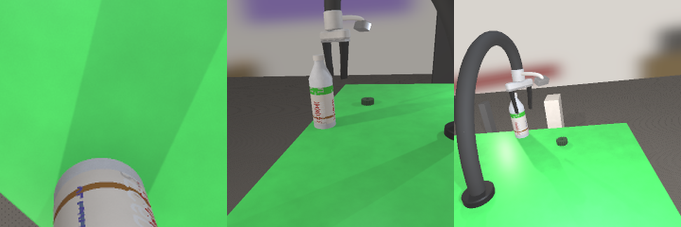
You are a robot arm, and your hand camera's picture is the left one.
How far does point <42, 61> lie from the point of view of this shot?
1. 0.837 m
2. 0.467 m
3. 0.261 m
3.
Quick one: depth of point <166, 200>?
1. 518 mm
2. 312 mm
2.
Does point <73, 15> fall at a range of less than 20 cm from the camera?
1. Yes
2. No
2.
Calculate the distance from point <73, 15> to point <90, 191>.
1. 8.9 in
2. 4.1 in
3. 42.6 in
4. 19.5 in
2.
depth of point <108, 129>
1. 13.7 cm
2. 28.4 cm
2.
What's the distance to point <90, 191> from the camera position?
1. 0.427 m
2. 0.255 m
2.
